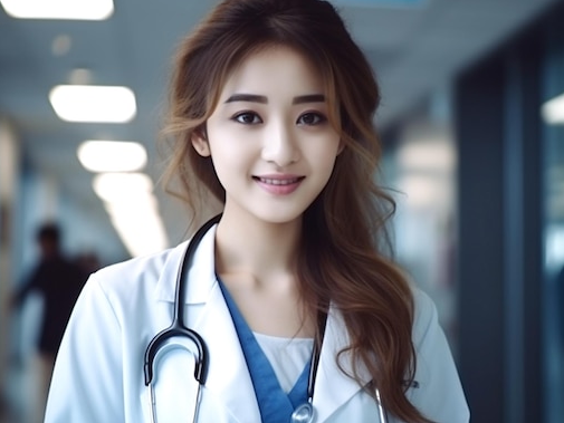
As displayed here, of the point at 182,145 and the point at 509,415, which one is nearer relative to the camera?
the point at 182,145

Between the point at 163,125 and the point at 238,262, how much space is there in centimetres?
30

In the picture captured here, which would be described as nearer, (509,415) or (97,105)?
(509,415)

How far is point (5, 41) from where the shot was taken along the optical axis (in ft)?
20.6

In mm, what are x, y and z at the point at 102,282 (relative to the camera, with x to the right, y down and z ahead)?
(-275, 109, 1398)

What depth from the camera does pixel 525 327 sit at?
6.33 metres

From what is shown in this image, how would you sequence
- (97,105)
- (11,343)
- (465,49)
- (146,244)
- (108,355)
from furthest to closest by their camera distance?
1. (146,244)
2. (11,343)
3. (97,105)
4. (465,49)
5. (108,355)

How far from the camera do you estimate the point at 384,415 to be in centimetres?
140

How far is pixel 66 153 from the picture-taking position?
448 inches

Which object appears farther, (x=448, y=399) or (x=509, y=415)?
(x=509, y=415)

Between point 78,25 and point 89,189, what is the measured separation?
32.3ft

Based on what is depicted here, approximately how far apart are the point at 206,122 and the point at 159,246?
92.3 feet

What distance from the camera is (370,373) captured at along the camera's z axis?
56.8 inches

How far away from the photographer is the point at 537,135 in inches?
248

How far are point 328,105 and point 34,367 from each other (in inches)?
193

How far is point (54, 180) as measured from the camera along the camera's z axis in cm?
1445

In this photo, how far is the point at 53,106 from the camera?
853cm

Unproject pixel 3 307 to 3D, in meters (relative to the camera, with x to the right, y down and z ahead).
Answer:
(-2.87, 0.99, 9.45)

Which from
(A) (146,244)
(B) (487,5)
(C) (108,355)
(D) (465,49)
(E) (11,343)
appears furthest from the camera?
(A) (146,244)

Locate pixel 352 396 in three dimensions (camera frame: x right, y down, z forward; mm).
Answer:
(109, 286, 1405)

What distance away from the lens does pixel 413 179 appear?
9.19 meters

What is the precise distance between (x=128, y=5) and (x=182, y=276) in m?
4.15

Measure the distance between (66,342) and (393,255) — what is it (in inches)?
26.6
